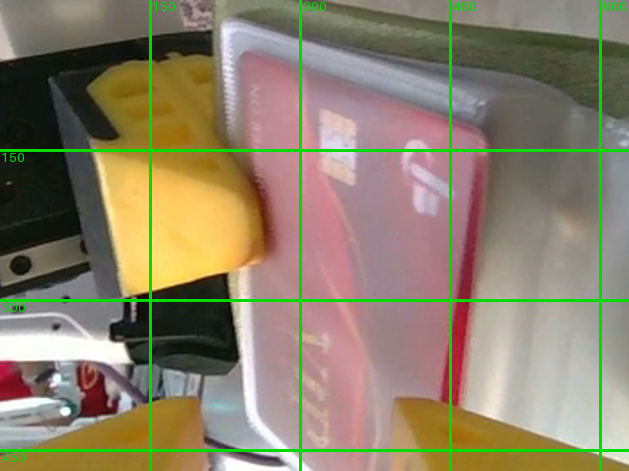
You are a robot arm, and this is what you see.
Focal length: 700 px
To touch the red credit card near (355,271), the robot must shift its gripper 1 cm right, 1 cm up and 3 cm forward.
